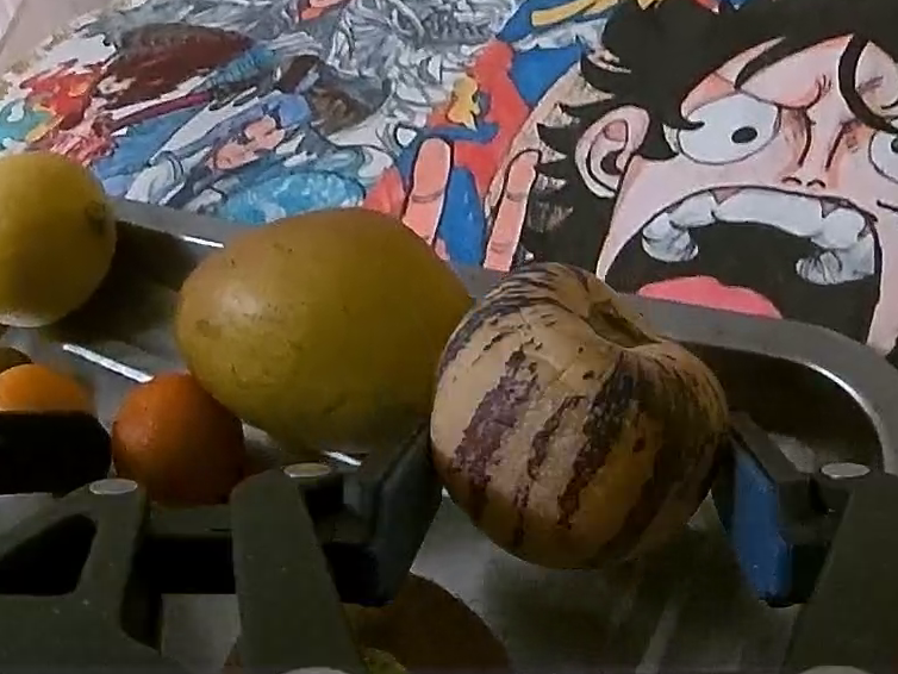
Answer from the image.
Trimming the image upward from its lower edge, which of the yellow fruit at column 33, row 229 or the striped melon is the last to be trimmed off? the yellow fruit
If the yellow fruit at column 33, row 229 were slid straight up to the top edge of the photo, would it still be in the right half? no
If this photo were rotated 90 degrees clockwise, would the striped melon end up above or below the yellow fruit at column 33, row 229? below
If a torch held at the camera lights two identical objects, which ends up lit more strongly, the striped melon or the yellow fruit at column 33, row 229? the striped melon
